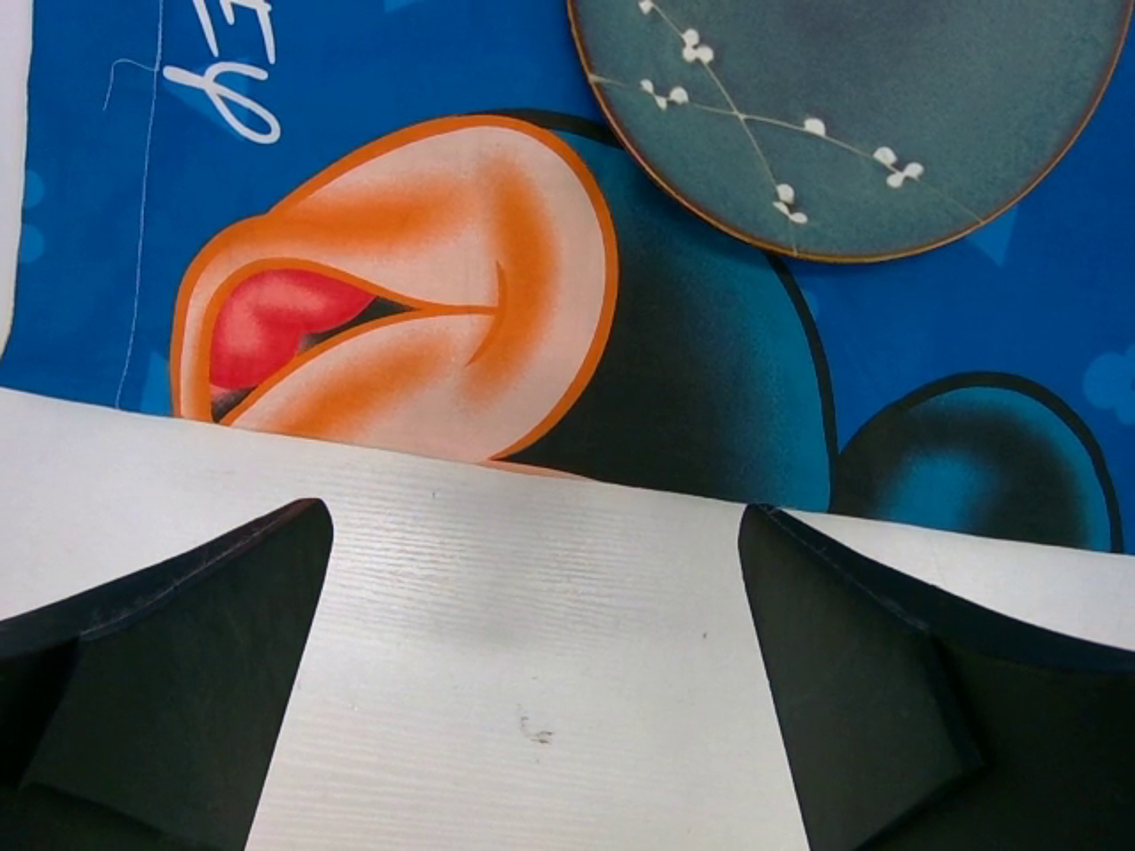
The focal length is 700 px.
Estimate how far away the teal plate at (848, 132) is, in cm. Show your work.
Physical size ≈ 17.6 cm
Edges: (618, 131), (1079, 131)
Size in the image = 1079 − 618 = 461 px
Depth = focal length × physical size / size in the image = 700 × 17.6 / 461 = 26.7 cm
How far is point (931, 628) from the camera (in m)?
0.079
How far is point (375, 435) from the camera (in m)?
0.284
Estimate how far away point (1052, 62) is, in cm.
26.5
